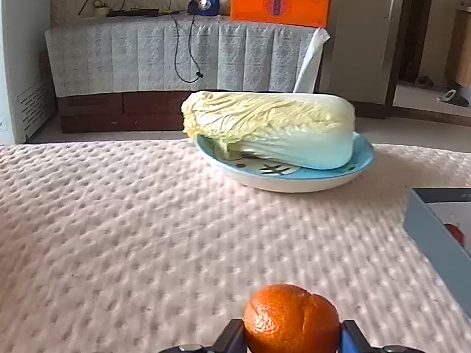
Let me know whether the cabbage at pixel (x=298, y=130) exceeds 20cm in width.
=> No.
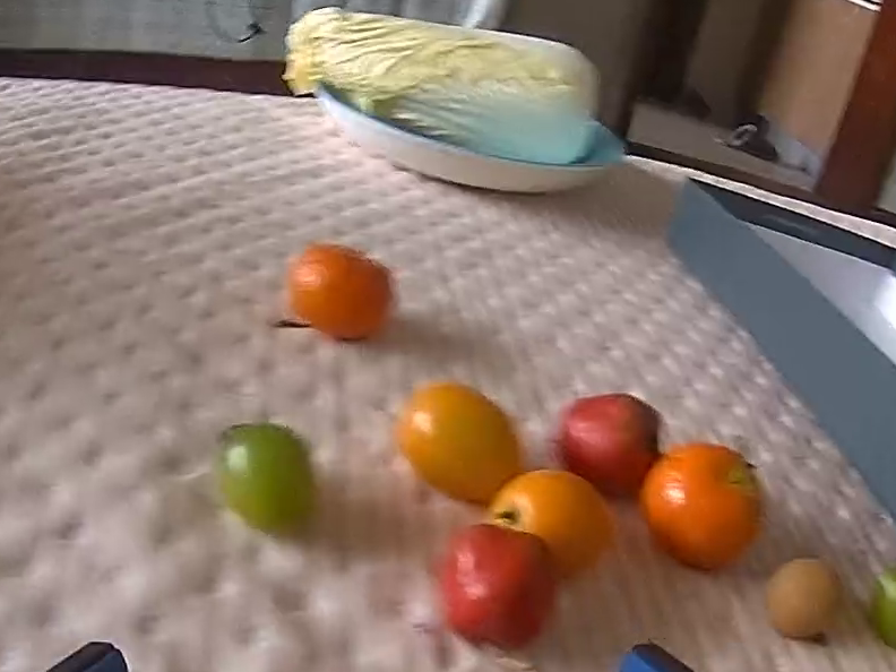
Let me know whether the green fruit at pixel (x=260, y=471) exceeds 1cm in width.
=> Yes.
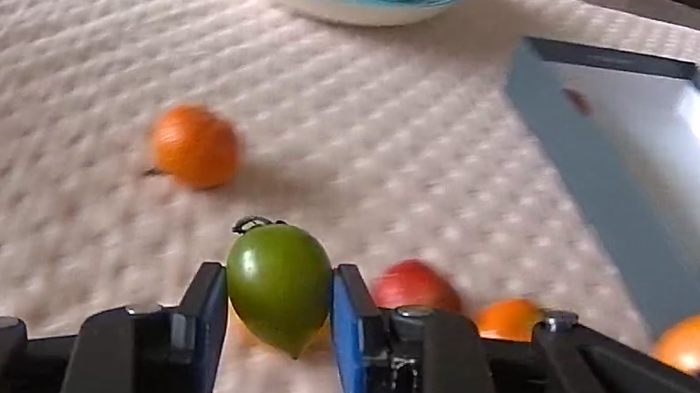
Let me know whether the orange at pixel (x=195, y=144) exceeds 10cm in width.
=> No.
